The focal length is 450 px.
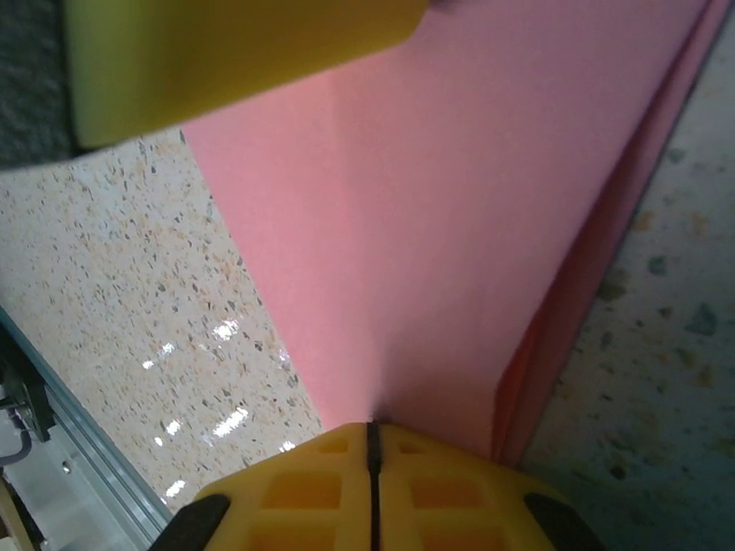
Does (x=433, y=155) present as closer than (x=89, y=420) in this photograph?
Yes

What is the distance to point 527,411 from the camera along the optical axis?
0.069 m

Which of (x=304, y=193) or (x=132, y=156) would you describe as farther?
(x=132, y=156)

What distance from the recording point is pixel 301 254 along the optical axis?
90 millimetres

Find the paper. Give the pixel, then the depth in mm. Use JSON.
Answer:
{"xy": [459, 230], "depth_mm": 66}

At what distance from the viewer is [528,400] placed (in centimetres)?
6.8

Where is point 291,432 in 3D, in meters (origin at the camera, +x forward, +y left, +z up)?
(0.116, 0.020, -0.039)

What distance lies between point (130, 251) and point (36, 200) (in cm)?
8.1

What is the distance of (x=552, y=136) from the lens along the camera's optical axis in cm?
5.3

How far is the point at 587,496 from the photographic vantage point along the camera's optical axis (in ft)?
0.220

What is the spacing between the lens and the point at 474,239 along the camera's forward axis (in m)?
0.065

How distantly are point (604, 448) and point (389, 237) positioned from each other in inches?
1.75

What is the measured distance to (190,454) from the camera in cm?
17.0

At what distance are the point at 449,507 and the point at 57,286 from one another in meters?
0.215

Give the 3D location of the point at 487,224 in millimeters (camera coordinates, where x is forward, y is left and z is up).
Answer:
(63, -16, 8)

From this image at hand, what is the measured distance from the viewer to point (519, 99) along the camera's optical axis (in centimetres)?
5.4

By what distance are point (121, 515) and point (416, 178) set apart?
321mm

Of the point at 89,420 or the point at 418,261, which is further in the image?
the point at 89,420
